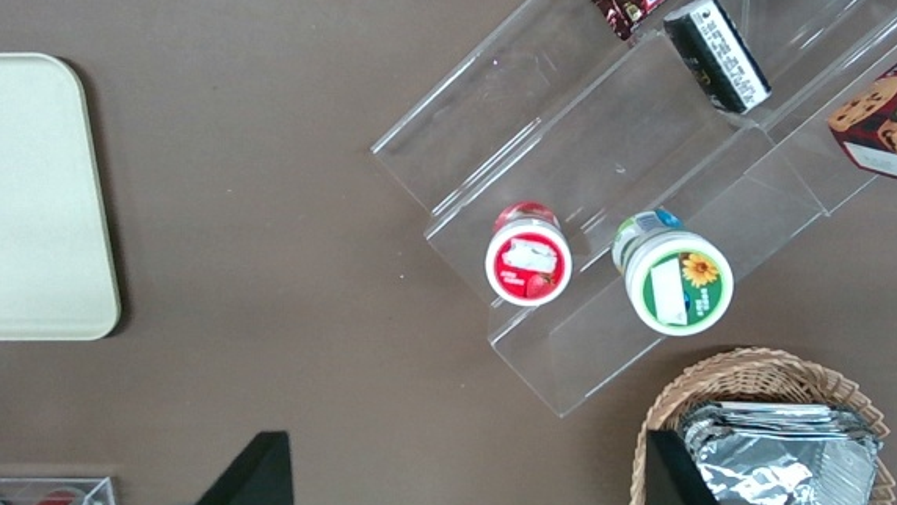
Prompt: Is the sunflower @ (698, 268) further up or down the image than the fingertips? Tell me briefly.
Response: In the image, the sunflower @ (698, 268) appears further up.

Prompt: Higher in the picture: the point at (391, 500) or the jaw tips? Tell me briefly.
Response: The jaw tips are higher in the picture.

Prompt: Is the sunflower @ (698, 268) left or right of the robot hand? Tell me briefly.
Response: The sunflower @ (698, 268) is positioned to the gripper's right.

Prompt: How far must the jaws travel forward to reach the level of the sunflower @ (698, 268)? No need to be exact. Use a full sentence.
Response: In the gripper's forward direction, the gap from the tips to the sunflower @ (698, 268) measures 17 centimetres.

